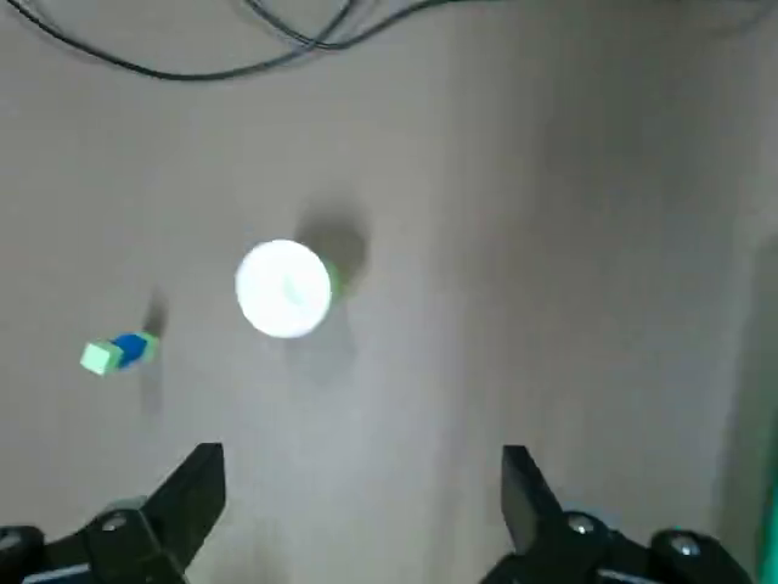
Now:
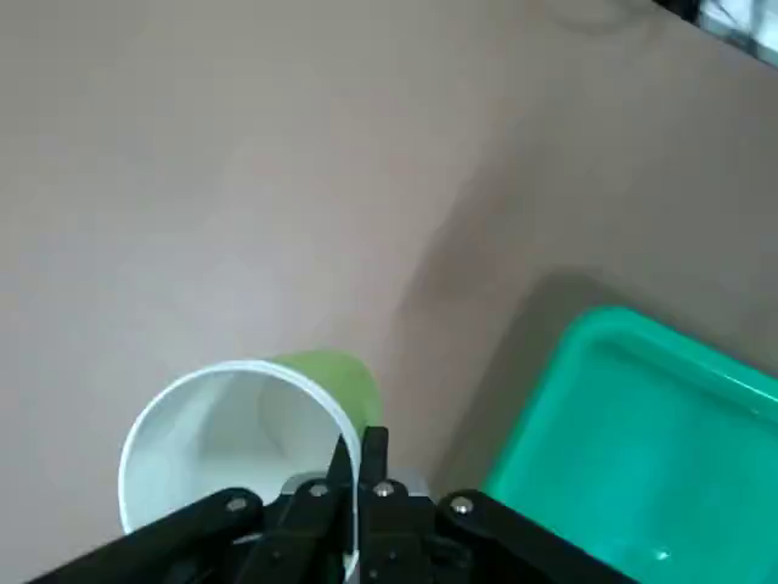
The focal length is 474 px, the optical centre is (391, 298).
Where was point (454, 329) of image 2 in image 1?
[719, 310]
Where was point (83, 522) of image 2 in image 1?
[468, 565]
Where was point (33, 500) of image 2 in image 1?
[425, 559]
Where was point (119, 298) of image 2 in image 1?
[442, 381]
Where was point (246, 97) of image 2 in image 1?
[490, 196]
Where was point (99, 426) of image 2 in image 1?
[457, 485]
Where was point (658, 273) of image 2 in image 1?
out of view
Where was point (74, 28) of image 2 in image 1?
[348, 196]
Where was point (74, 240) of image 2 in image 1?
[394, 349]
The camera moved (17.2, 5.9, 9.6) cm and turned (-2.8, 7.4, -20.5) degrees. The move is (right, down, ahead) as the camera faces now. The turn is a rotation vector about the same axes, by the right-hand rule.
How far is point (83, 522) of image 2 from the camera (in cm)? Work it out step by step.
Same point in image 1: (468, 565)
Lens distortion: small
With the camera's turn undone = (468, 565) rotated by (2.8, -7.4, 20.5) degrees = (315, 535)
Parallax in x = 315 - 83 = 232 px
Pixels from centre = 315 - 391 = -76 px
Depth = (focal length * move right - pixels from centre * move ahead) / parallax = (474 * 17.2 - (-76) * 9.6) / 232 = (8152.8 - (-729.6)) / 232 = 8882.4 / 232 = 38.3 cm
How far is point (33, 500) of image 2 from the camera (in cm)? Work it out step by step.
Same point in image 1: (425, 559)
Lens distortion: small
With the camera's turn undone = (425, 559) rotated by (2.8, -7.4, 20.5) degrees = (277, 517)
Parallax in x = 277 - 33 = 244 px
Pixels from centre = 277 - 391 = -114 px
Depth = (focal length * move right - pixels from centre * move ahead) / parallax = (474 * 17.2 - (-114) * 9.6) / 244 = (8152.8 - (-1094.4)) / 244 = 9247.2 / 244 = 37.9 cm
